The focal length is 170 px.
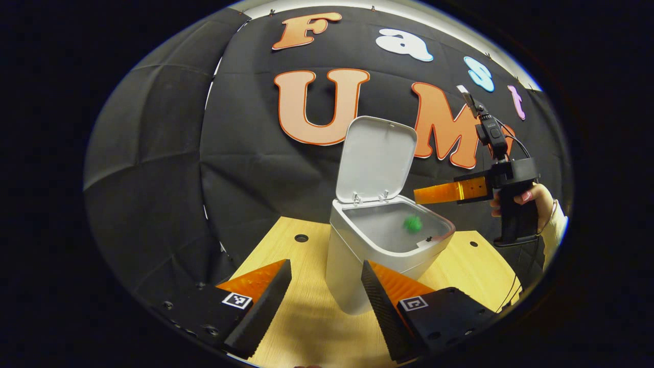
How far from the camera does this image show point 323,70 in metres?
0.419

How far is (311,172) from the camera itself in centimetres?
62.7

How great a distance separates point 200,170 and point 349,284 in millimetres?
694

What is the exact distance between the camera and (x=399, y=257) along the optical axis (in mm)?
194

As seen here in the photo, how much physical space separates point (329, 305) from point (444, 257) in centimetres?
49.8

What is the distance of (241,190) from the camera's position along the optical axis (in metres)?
0.643

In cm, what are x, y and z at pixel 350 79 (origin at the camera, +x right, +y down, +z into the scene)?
(7.8, -40.9, 41.7)

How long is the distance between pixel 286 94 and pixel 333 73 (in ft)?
0.602

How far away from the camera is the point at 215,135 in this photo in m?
0.487

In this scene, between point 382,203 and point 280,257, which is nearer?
point 382,203

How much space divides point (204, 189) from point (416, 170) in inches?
34.24

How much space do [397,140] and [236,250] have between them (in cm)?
94.1

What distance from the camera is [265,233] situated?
784 mm

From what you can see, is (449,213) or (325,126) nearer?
(325,126)

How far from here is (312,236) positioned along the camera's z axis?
673 mm

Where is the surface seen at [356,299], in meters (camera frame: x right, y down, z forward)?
(0.063, 0.258, 0.266)

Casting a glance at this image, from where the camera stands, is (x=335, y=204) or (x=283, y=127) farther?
(x=283, y=127)

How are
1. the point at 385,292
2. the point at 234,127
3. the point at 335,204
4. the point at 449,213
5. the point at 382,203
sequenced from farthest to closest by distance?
the point at 449,213 > the point at 234,127 > the point at 382,203 > the point at 335,204 > the point at 385,292

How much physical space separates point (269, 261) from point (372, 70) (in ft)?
2.694

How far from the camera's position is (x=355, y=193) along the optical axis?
0.372m

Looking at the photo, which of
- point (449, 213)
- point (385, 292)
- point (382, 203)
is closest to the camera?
point (385, 292)

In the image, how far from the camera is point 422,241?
0.232 m

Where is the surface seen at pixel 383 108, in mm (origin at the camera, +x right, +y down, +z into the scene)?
(187, -306, 455)
